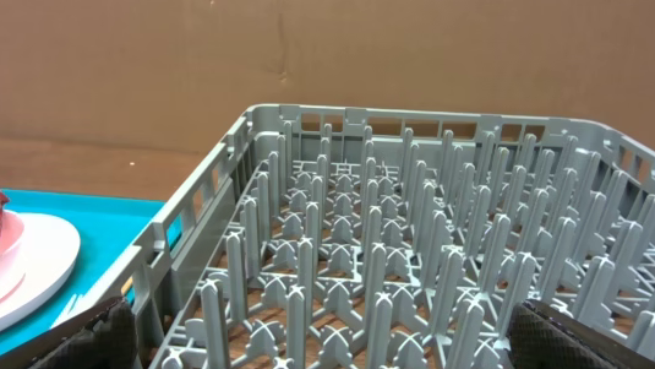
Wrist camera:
The spot at pixel [497, 175] and the spot at pixel [151, 76]: which is further from the camera?
A. the spot at pixel [497, 175]
B. the spot at pixel [151, 76]
B

How much distance separates the camera from the spot at pixel [311, 7]?
A. 21.3 inches
B. 39.0 inches
A

Is it the spot at pixel [303, 184] or the spot at pixel [579, 309] that's closer to the camera?
A. the spot at pixel [579, 309]
B. the spot at pixel [303, 184]
A

What's nearer the camera in this picture, the spot at pixel [617, 321] or the spot at pixel [582, 37]?
A. the spot at pixel [617, 321]
B. the spot at pixel [582, 37]
A

Kindly provide the distance between the spot at pixel [579, 309] and the spot at pixel [311, 7].
A. 32.0 inches
B. 18.3 inches
B

